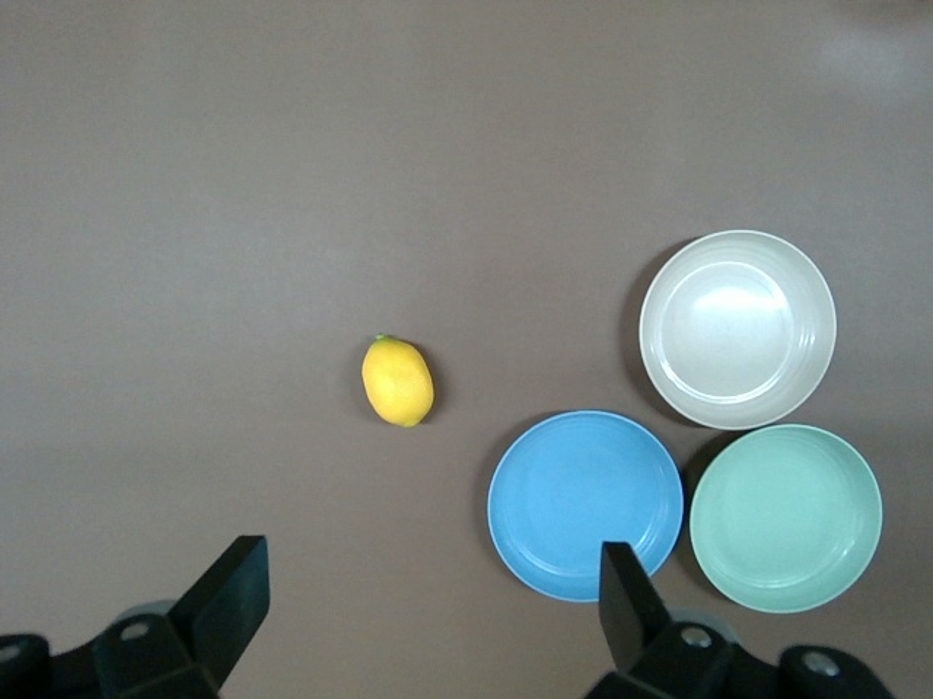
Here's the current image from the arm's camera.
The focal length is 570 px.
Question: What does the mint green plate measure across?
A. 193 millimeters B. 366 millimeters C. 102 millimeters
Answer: A.

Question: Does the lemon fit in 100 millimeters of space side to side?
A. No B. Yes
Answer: B.

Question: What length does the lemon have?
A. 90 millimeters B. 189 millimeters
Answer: A.

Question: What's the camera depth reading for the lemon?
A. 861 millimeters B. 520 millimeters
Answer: B.

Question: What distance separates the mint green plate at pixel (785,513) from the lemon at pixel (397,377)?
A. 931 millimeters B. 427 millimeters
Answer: B.

